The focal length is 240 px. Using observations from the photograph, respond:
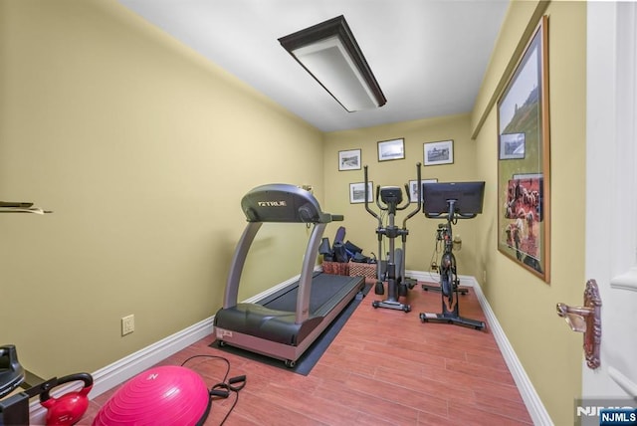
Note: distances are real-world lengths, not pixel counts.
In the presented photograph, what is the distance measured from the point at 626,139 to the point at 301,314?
1893mm

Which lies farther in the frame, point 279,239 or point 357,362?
point 279,239

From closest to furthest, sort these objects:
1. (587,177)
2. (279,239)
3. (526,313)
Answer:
(587,177)
(526,313)
(279,239)

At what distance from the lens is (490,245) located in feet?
8.08

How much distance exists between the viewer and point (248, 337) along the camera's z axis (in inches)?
75.9

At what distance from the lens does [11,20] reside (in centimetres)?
122

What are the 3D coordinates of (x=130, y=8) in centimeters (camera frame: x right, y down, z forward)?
(-133, -145, 169)

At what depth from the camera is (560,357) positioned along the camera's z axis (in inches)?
41.3

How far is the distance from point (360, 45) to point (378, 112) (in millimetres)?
1579

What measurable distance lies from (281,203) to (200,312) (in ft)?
4.12

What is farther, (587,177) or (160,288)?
(160,288)

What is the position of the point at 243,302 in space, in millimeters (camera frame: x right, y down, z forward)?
(-821, 974, 2596)

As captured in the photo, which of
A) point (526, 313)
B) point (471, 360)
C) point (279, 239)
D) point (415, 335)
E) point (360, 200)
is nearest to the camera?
point (526, 313)

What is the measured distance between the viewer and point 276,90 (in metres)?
2.82

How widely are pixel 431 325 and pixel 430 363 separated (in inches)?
24.4

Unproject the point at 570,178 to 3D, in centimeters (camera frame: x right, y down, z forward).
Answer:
(104, -14, 98)

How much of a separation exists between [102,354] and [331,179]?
368cm

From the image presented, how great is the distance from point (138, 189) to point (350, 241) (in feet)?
10.6

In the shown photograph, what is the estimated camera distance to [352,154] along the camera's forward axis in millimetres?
4266

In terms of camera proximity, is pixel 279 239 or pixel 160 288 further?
pixel 279 239

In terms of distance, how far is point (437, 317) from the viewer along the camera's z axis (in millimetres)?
2402

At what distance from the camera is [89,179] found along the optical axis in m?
1.49

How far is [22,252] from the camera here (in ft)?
4.10
